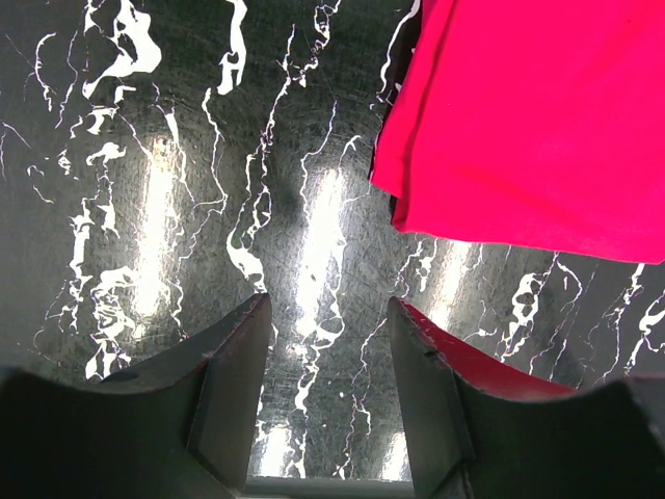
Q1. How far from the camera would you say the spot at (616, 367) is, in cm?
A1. From where the picture was taken, the spot at (616, 367) is about 35.6 cm away.

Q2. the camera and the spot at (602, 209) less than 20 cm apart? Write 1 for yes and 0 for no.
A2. 0

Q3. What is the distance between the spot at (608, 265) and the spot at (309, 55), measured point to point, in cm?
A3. The distance separating the spot at (608, 265) and the spot at (309, 55) is roughly 28.1 cm.

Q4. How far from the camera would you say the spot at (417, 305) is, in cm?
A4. The camera sees the spot at (417, 305) at a depth of 30.1 cm.

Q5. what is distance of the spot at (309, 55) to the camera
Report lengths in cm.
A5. The distance from the camera to the spot at (309, 55) is 24.0 cm.

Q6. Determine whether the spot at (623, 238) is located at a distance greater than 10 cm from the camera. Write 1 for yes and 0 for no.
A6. 1

